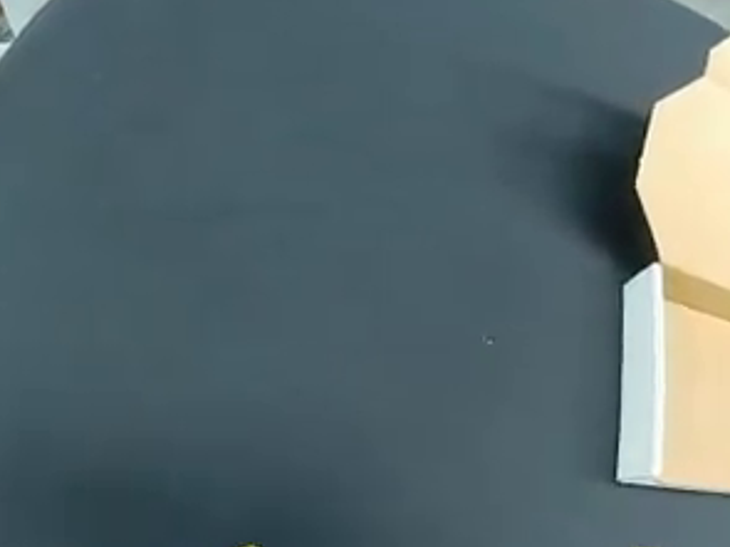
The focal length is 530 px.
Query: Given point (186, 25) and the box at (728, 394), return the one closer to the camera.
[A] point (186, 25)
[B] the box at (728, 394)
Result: B
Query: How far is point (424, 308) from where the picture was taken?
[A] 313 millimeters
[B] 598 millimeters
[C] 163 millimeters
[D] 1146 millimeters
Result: A
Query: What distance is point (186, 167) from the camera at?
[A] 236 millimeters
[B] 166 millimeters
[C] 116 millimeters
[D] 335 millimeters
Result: D
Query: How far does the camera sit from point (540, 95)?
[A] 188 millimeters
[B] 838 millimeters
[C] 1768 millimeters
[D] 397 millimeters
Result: D
